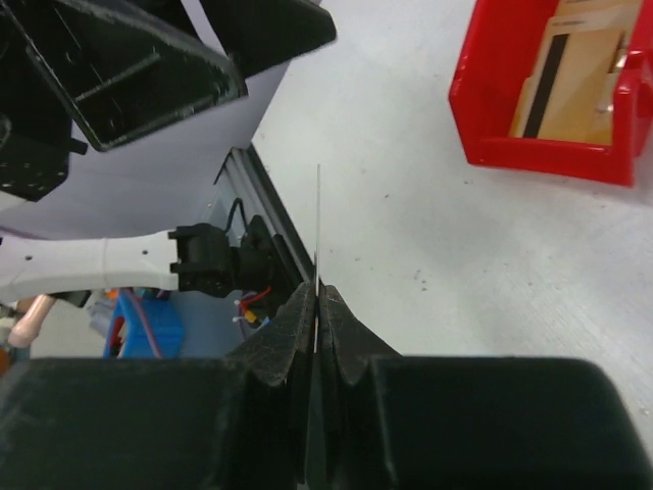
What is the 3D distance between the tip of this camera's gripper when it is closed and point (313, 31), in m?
0.12

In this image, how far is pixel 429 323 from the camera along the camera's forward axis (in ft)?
1.25

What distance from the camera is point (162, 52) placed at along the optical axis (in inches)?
5.85

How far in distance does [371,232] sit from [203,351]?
0.47 meters

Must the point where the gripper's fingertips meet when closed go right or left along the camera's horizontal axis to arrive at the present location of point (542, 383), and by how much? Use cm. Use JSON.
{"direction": "right", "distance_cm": 2.1}

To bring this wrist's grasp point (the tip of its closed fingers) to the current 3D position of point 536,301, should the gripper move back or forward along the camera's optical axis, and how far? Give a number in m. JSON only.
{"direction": "forward", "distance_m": 0.158}

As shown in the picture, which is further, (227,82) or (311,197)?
(311,197)

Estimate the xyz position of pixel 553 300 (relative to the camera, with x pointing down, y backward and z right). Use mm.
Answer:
(42, -297, 171)

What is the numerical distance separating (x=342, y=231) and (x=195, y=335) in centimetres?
46.6

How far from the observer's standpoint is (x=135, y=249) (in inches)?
19.12

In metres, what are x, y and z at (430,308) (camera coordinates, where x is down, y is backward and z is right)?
(0.062, -0.381, 0.100)

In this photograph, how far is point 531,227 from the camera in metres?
0.32

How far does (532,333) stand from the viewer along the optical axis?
1.004ft

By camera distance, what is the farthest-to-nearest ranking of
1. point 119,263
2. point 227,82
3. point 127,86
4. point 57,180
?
point 119,263, point 57,180, point 127,86, point 227,82

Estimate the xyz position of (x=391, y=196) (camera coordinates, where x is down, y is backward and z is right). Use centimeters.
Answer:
(-5.1, -43.9, 7.3)

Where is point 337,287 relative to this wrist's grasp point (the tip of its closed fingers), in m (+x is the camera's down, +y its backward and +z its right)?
(0.034, -0.341, 0.019)

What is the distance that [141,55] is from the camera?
0.15 metres

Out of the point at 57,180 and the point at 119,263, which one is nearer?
the point at 57,180

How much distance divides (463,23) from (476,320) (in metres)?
0.29

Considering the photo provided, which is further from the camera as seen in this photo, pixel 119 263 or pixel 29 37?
pixel 119 263

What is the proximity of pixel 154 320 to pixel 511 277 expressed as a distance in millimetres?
743

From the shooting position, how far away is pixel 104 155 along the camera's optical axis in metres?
0.69

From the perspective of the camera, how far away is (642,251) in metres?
0.26

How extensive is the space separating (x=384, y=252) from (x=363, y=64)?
0.802 ft

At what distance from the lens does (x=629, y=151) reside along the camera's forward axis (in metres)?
0.23

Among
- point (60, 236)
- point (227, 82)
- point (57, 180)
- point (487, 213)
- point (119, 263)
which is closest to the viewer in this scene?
point (227, 82)

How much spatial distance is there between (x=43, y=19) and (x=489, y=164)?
0.961 ft
